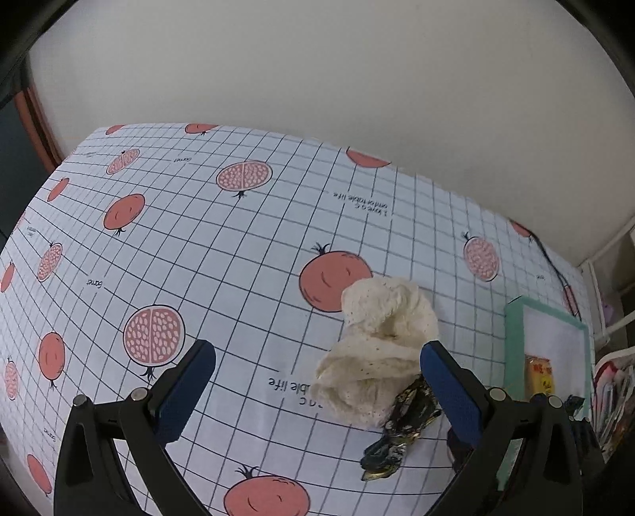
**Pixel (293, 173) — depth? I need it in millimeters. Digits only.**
292

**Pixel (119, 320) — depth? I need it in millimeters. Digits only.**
183

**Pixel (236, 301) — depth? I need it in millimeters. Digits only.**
208

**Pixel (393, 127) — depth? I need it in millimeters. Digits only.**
345

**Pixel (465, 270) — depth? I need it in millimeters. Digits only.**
250

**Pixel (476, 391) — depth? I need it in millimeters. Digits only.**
63

